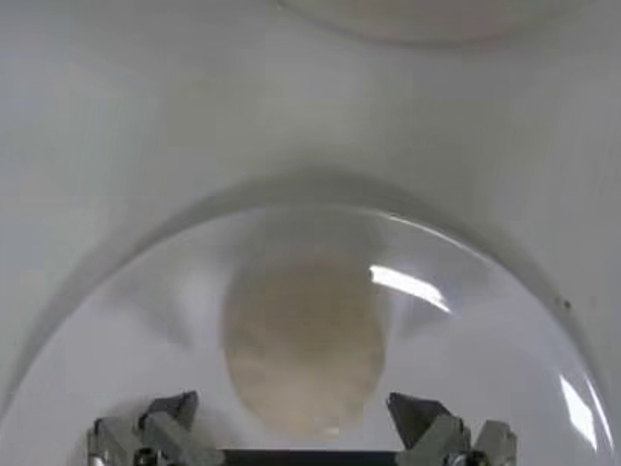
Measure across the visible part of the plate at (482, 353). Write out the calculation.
Real size ≈ 29.1 cm
Edge pixels: (20, 383), (594, 383)
Size in the image = 594 − 20 = 574 px
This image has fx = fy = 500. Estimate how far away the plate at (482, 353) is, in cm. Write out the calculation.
Distance from the camera = focal length × real size / size in the image = 500 × 29.1 / 574 = 25.3 cm
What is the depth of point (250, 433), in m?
0.256
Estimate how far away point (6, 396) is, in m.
0.255
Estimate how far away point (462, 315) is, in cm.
25.8
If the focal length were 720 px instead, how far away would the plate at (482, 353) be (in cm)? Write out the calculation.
Distance from the camera = focal length × real size / size in the image = 720 × 29.1 / 574 = 36.5 cm
